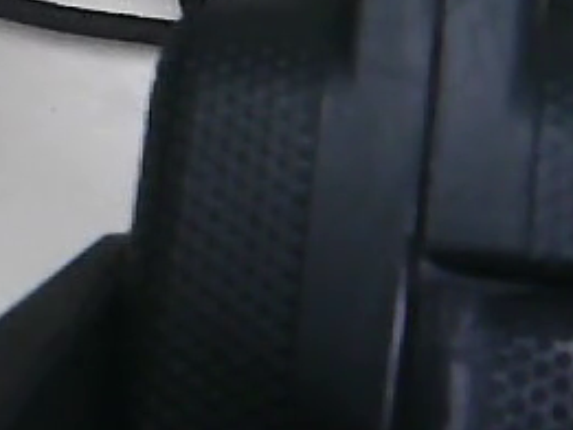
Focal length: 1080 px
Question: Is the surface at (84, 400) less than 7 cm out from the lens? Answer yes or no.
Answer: no

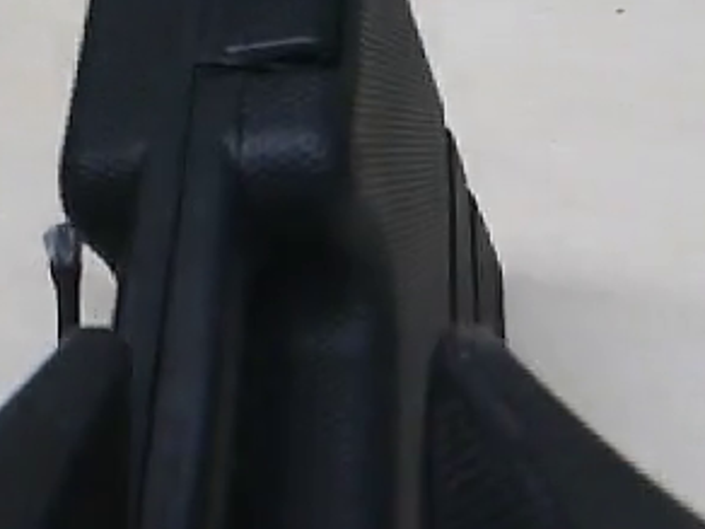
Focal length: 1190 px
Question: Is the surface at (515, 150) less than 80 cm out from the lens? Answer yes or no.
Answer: yes

